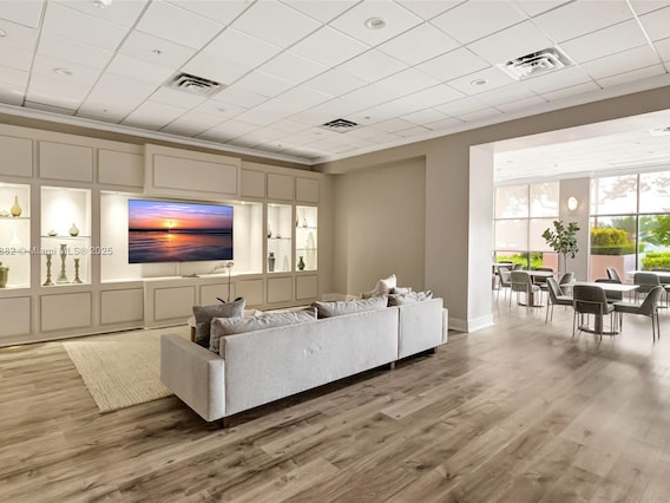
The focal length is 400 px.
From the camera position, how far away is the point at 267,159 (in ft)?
27.6

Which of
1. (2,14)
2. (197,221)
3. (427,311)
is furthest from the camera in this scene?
(197,221)

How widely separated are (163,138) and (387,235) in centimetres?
451

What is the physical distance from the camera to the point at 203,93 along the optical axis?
4.99 meters

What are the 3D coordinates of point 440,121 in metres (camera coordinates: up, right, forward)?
(1.98, 1.60, 6.02)

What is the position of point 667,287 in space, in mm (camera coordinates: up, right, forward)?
(-734, 6768, 8032)

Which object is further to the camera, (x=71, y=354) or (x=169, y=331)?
(x=169, y=331)

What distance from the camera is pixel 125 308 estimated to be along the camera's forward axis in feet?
20.5

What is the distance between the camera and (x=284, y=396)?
11.1 ft

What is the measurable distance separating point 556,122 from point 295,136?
4.06m

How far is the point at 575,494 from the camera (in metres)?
2.29

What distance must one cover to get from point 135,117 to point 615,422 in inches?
270

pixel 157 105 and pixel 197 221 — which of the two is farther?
pixel 197 221

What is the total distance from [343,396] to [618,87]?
4.69 metres

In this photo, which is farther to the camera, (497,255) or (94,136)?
(497,255)

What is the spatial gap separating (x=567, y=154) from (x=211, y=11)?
25.9 feet

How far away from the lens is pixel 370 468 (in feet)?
8.37

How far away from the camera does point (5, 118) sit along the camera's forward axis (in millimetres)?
5507

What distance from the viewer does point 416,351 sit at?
473 cm

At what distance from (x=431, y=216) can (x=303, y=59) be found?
11.7 feet

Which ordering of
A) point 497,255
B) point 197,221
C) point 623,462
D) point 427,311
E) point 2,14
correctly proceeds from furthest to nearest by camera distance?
point 497,255, point 197,221, point 427,311, point 2,14, point 623,462

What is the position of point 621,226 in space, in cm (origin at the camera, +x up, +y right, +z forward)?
(66, 749, 1033)

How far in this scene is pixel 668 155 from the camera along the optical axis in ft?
27.9
